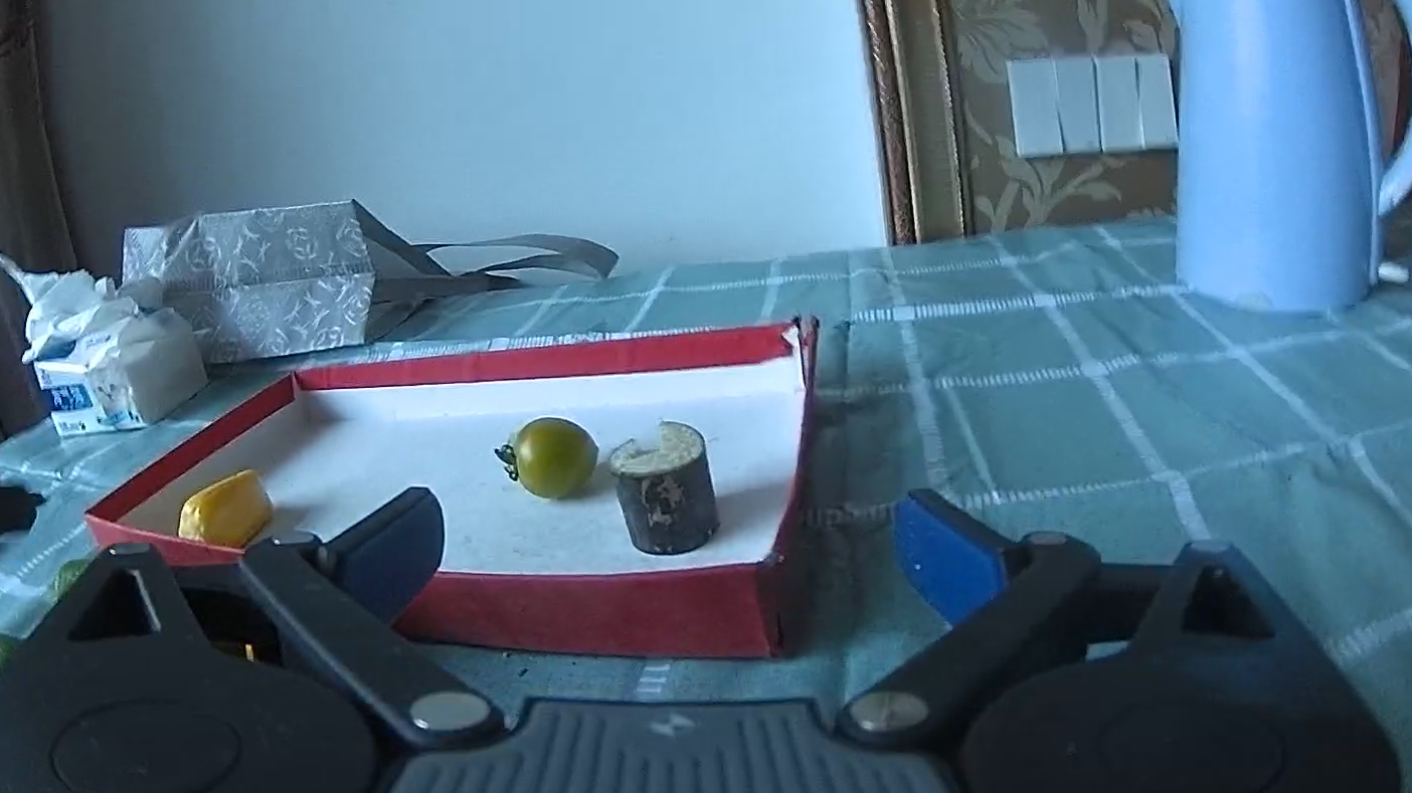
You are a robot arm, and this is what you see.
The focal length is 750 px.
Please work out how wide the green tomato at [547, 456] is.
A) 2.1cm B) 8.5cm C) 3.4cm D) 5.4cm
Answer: C
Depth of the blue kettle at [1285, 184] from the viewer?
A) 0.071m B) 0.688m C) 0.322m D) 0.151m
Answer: C
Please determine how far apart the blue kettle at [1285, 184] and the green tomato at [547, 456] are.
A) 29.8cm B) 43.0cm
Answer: B
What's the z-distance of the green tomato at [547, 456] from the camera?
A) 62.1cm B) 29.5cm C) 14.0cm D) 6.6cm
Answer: B
